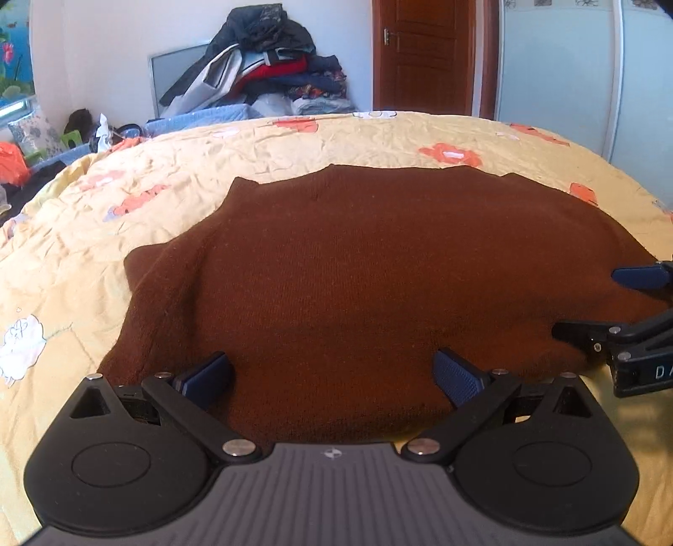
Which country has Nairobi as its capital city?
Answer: Kenya
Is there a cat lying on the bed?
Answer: No, there is no cat on the bed.
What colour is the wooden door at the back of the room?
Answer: The door is brown.
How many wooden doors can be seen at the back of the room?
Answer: There is one wooden door.
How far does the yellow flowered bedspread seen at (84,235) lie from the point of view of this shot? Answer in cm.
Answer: 26.1 centimeters
